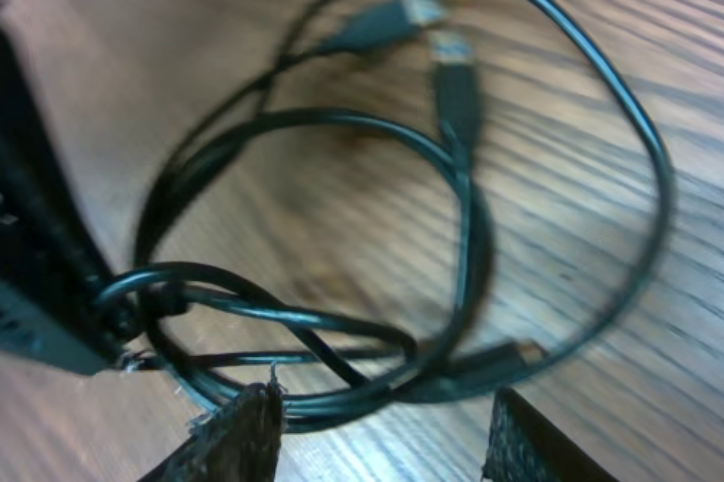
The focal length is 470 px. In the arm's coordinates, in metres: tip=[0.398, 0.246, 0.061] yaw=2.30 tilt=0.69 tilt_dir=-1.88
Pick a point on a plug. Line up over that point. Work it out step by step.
Plug: pixel (396, 19)
Going straight down, the gripper lands at: (466, 372)
Offset right in the image ≈ -0.025 m
Offset up in the image ≈ 0.132 m
Image right, in the arm's axes = (cos(yaw), sin(yaw)) = (cos(2.30), sin(2.30)) = (-0.666, 0.746)
Image up, in the arm's axes = (-sin(yaw), cos(yaw)) = (-0.746, -0.666)
Move = offset right × image right + offset up × image up = -0.025 × (-0.666, 0.746) + 0.132 × (-0.746, -0.666) = (-0.082, -0.107) m
New position = tip + move = (0.398, 0.246) + (-0.082, -0.107) = (0.316, 0.139) m
Distance to move = √((-0.082)² + (-0.107)²) = 0.135 m
Lined up before moving (within 0.02 m)? 0.135 ≥ 0.02, so no
